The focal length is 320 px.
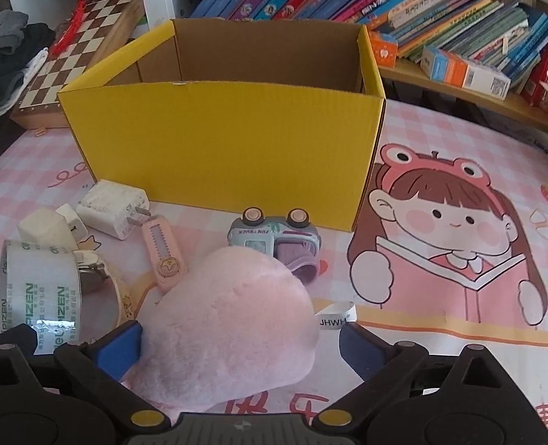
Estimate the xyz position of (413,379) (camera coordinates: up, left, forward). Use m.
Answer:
(-0.040, -0.038, 0.070)

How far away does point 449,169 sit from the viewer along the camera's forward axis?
0.316m

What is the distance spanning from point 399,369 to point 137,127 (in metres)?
0.219

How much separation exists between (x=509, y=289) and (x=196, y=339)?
0.257m

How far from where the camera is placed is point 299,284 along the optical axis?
0.139 meters

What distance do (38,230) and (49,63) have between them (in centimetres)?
38.6

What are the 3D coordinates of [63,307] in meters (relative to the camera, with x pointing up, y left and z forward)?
(-0.044, 0.113, 0.140)

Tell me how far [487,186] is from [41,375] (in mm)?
398

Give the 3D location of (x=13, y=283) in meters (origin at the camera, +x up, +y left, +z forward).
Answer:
(-0.028, 0.132, 0.120)

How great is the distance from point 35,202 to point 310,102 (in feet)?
0.999

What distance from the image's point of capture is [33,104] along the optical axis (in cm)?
35.5

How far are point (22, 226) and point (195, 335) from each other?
0.594 ft

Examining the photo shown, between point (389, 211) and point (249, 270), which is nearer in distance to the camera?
point (249, 270)

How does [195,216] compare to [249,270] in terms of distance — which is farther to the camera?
[195,216]

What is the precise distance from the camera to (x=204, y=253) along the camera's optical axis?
0.779 ft

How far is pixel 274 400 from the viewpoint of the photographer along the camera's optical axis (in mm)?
167

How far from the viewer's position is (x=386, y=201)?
0.278 metres

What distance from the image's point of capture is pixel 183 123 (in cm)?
20.1

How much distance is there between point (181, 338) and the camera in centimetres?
11.4

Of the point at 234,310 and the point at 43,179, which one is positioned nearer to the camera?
the point at 234,310

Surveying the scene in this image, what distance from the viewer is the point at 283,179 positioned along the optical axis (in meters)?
0.225

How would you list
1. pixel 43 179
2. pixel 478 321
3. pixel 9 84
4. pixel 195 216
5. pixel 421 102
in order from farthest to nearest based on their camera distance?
pixel 421 102, pixel 9 84, pixel 43 179, pixel 195 216, pixel 478 321

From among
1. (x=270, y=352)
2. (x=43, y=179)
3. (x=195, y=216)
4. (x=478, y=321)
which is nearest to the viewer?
(x=270, y=352)
